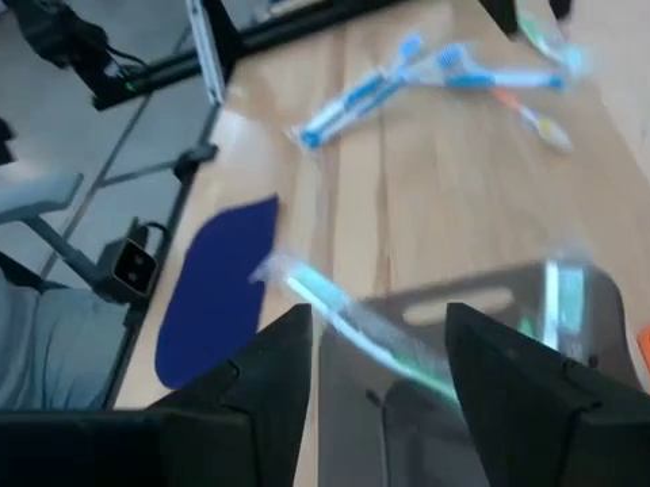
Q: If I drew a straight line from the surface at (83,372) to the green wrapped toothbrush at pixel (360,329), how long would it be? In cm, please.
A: 67.4 centimeters
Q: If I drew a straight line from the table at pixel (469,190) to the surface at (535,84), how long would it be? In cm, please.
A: 12.4 centimeters
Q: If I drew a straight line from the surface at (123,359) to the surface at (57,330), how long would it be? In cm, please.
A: 51.3 centimeters
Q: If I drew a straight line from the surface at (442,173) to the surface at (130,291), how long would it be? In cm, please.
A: 29.5 centimeters
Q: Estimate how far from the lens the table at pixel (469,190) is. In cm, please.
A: 35.2 centimeters
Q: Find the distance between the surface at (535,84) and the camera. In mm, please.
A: 382 millimeters
